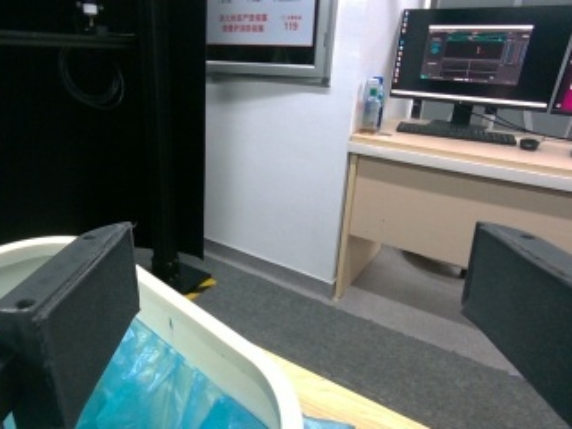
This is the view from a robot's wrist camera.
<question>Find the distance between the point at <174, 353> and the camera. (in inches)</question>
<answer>Roughly 6.5 inches from the viewpoint.</answer>
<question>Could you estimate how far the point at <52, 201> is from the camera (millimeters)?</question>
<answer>I'd say 1376 millimeters.</answer>
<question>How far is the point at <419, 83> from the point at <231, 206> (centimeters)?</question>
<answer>Around 100.3 centimeters, point to point.</answer>
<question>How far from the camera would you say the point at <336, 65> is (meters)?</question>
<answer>I'd say 1.405 meters.</answer>
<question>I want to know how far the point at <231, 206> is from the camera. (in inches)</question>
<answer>Roughly 74.5 inches.</answer>
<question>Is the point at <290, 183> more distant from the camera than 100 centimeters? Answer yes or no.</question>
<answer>Yes.</answer>
